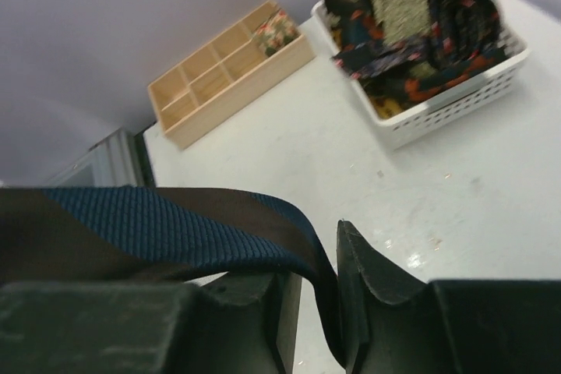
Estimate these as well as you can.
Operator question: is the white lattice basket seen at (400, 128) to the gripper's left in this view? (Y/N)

N

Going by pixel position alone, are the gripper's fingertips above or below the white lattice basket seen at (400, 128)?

below

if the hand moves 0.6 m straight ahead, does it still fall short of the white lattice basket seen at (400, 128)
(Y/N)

N

